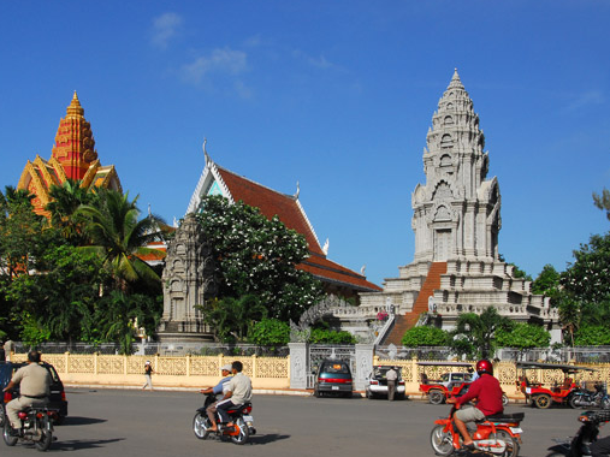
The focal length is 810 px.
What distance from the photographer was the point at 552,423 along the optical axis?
637 inches

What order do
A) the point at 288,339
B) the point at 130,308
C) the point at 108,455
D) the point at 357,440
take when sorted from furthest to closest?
the point at 130,308 > the point at 288,339 > the point at 357,440 > the point at 108,455

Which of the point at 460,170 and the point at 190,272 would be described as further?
the point at 460,170

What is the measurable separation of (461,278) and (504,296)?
2905mm

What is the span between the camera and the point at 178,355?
30.6m

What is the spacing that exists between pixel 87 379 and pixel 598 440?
25048 mm

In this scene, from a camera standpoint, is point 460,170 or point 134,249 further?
point 460,170

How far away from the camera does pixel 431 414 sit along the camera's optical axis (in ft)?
59.9

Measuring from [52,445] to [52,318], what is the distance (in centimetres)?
2246

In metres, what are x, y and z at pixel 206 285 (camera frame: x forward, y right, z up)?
(34.70, -4.22, -2.45)

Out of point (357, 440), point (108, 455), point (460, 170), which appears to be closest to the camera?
point (108, 455)

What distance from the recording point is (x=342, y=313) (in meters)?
42.5

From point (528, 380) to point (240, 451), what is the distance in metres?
16.0

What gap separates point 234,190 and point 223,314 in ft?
69.1

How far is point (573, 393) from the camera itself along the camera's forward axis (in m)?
21.6

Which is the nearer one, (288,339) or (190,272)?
(288,339)

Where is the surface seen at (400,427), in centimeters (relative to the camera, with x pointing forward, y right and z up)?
(1450, 169, -354)

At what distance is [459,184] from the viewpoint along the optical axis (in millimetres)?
47206

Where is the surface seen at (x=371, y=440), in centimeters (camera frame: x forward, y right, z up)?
(1217, 99, -317)

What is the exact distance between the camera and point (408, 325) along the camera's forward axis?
38894 millimetres

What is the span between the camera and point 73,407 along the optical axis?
18.4 metres

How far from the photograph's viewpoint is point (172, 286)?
113ft

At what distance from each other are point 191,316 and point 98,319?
12.9ft
